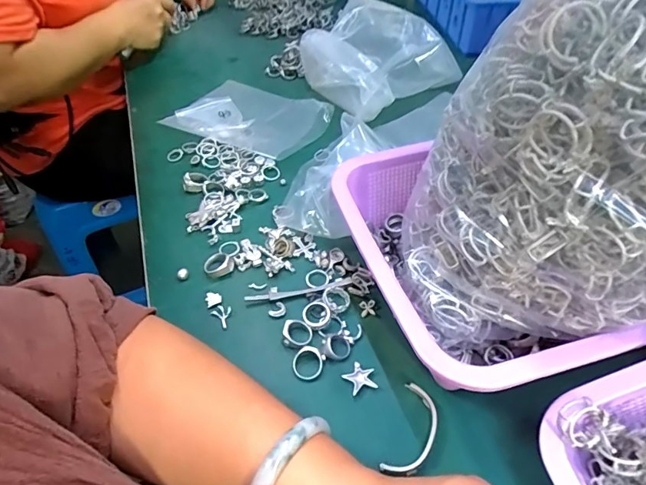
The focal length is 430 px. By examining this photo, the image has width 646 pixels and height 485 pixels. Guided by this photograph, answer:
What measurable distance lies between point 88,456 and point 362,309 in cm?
23.1

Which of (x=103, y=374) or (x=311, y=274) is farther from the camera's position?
(x=311, y=274)

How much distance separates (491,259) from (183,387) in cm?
19.9

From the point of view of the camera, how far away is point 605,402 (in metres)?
0.257

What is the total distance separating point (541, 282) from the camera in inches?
10.14

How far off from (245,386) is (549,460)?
0.588 feet

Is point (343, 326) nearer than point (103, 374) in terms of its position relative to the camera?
No

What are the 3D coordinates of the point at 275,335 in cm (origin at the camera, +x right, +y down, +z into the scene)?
(-3.9, 7.6, 35.2)

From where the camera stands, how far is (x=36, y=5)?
0.504m

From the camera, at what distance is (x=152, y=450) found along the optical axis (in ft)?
0.821

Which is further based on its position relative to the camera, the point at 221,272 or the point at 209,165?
the point at 209,165

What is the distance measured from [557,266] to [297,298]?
201mm

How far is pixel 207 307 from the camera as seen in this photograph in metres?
0.373

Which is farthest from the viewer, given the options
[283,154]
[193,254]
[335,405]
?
[283,154]

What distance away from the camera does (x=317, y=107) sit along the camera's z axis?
1.786 ft

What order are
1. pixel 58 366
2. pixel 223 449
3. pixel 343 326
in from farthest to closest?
pixel 343 326, pixel 223 449, pixel 58 366

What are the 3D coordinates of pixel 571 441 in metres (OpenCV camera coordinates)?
(0.137, 0.110, 0.248)

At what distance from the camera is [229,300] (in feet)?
1.235

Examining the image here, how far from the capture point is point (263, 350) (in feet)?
1.131

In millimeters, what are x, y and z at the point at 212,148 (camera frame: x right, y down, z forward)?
(-137, -116, 525)

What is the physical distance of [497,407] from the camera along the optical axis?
12.57 inches

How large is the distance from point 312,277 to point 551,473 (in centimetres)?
22.3

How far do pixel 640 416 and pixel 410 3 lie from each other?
2.959 feet
